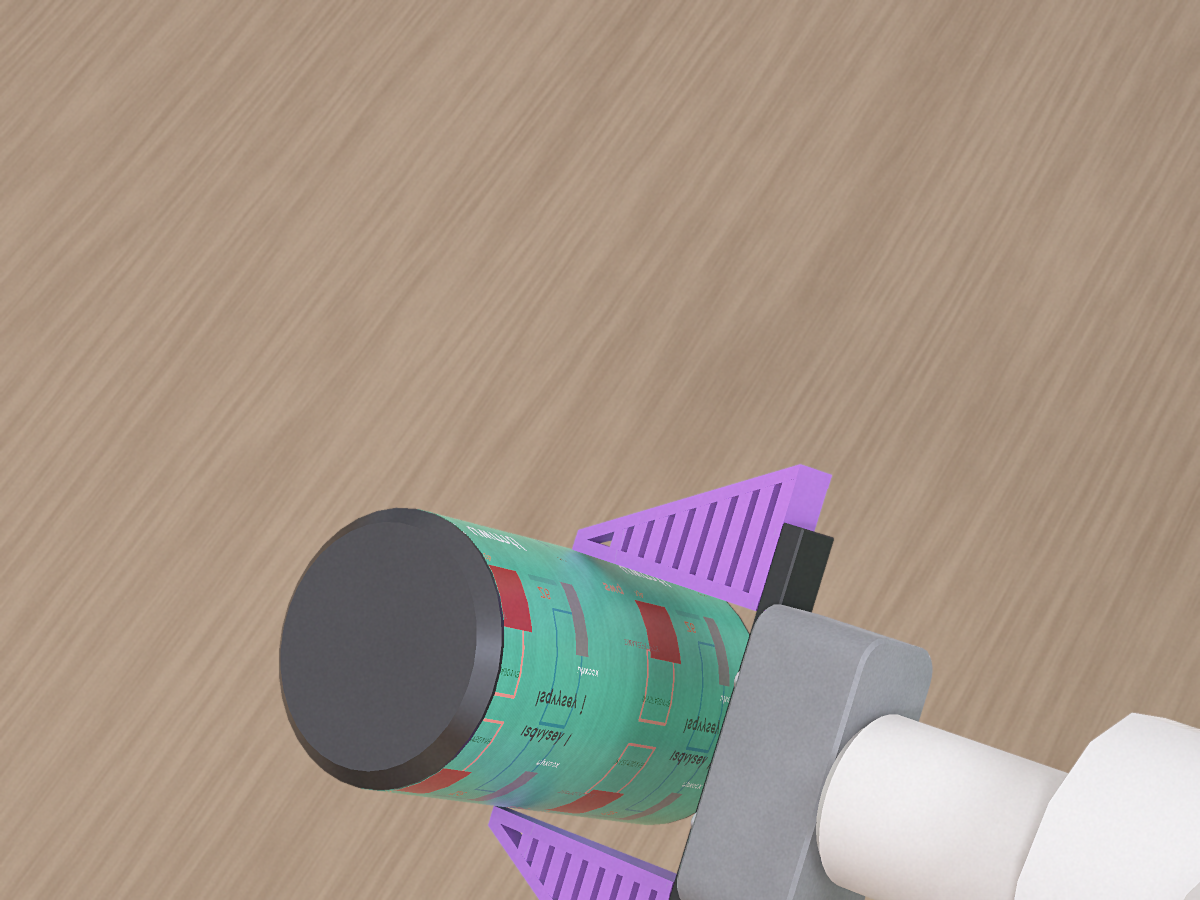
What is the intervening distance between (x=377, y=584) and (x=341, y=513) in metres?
1.51

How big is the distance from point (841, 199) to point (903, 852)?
1761 millimetres

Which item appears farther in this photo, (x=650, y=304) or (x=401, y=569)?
(x=650, y=304)

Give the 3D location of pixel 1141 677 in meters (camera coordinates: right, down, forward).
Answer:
(0.388, 0.163, 2.048)

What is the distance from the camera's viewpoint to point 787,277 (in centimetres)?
229.9

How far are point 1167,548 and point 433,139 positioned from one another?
2.346ft

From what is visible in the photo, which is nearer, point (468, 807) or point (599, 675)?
point (599, 675)

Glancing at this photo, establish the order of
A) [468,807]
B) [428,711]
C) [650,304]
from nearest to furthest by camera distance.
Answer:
[428,711] → [468,807] → [650,304]

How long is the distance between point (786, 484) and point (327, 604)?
111 millimetres

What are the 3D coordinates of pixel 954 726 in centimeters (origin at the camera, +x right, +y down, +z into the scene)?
(25.2, 19.6, 202.7)

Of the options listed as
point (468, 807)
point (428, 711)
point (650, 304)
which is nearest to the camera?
point (428, 711)

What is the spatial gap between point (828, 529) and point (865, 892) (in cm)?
150.7

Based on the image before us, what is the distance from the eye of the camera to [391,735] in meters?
0.65

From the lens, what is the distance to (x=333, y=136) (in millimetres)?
2415

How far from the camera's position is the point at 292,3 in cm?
252.0

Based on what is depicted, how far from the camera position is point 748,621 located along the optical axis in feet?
6.86

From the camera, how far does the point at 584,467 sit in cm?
218.4

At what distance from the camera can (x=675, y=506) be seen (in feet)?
2.26

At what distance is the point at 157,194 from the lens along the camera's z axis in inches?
93.64

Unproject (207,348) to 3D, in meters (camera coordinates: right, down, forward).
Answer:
(-0.312, -0.081, 2.270)

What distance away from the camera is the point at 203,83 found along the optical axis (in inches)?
96.84

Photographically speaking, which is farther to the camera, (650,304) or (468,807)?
(650,304)

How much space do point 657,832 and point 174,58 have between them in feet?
2.90
